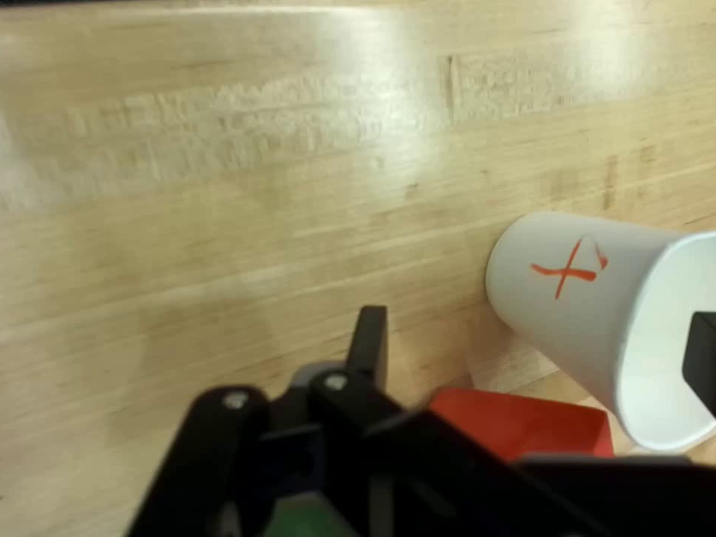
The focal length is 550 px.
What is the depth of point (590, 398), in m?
0.304
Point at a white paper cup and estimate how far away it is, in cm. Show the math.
Pixel: (599, 284)
Edges: (569, 373), (698, 232)
Size in pixels = sqrt((698 - 569)**2 + (373 - 232)**2) = 191 px
Physical size ~ 6.5 cm
Distance from the camera = focal length * physical size / size in pixels = 550 * 6.5 / 191 = 18.7 cm
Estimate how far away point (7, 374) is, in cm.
16.8
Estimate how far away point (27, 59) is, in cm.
14.9
